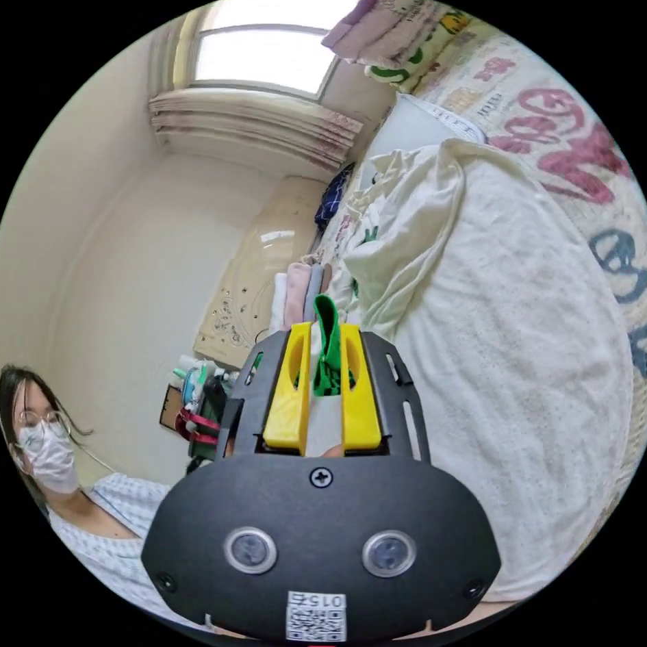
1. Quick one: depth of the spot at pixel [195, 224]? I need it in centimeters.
226.7 cm.
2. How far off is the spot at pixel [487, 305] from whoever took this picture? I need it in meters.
0.191 m.
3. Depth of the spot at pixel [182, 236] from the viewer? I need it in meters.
2.185 m.
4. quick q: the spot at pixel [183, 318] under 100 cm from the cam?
No.
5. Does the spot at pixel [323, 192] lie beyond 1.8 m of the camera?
Yes.
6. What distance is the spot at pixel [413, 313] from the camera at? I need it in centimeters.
33.0 cm.
